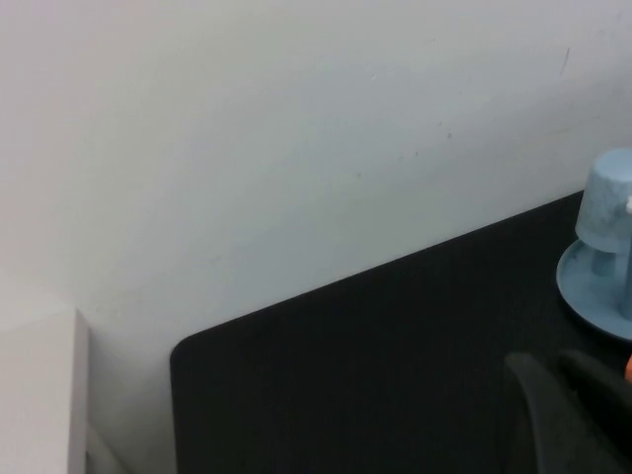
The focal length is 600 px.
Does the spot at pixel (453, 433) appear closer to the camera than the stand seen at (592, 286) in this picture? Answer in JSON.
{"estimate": true}
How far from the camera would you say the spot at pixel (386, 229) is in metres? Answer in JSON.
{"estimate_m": 0.726}
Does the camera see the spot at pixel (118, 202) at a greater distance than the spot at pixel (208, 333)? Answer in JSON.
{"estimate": false}
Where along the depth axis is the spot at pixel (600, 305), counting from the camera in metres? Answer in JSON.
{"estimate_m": 0.613}
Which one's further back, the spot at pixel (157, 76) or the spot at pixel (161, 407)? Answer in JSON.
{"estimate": "spot at pixel (161, 407)"}
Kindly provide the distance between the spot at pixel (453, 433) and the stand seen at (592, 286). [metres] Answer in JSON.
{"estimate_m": 0.228}
